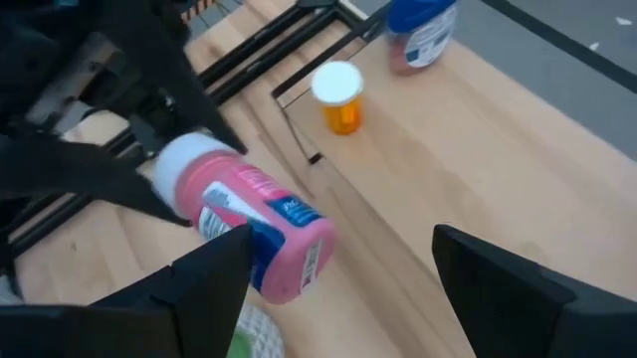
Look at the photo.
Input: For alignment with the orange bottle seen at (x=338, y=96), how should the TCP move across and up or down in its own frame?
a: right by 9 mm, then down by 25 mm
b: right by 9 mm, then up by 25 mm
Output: b
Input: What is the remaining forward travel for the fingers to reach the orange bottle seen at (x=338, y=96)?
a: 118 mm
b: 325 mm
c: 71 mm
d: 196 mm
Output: d
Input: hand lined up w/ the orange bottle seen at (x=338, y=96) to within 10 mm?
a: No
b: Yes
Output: a
